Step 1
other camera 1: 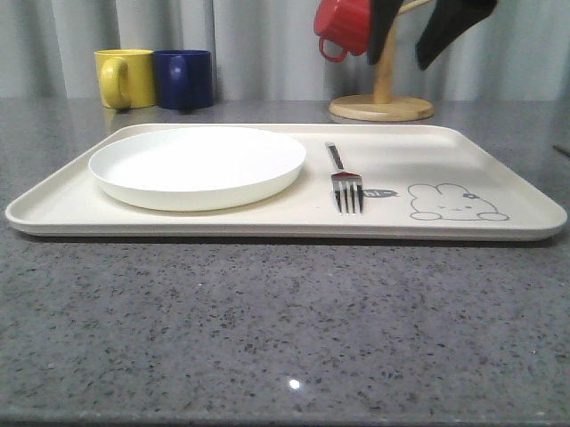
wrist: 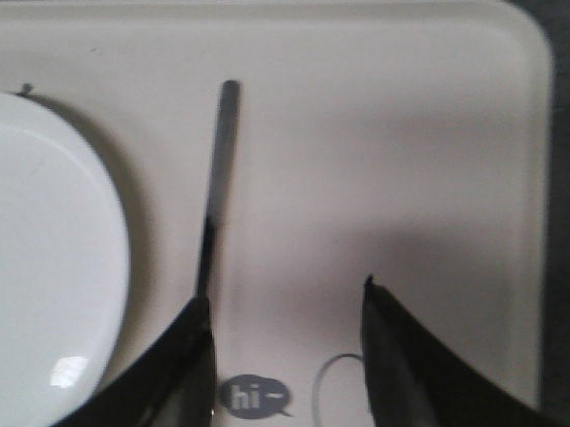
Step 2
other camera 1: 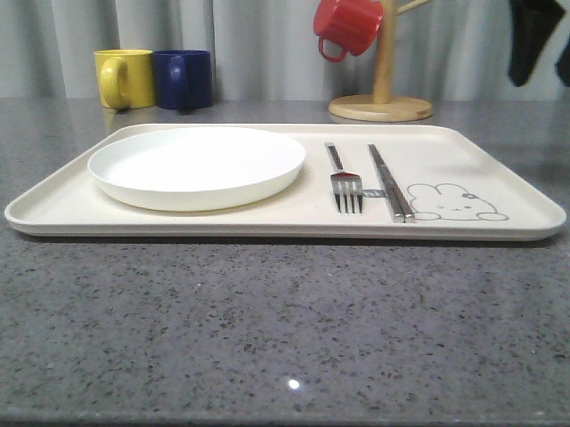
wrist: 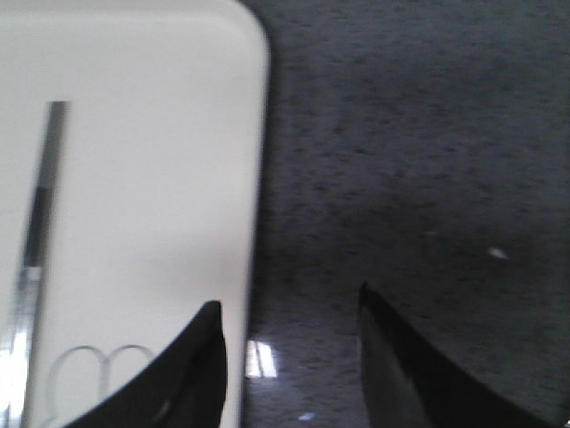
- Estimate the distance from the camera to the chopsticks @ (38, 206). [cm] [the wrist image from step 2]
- Approx. 21.0 cm.
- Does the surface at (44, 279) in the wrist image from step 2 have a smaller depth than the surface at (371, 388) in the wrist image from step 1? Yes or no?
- No.
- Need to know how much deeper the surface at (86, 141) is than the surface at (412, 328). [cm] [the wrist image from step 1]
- Approx. 15.1 cm.
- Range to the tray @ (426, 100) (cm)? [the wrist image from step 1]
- Approx. 23.2 cm.
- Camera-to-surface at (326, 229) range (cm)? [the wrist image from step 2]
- Approx. 21.0 cm.
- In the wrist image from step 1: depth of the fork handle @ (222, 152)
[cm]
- Approx. 24.0 cm.
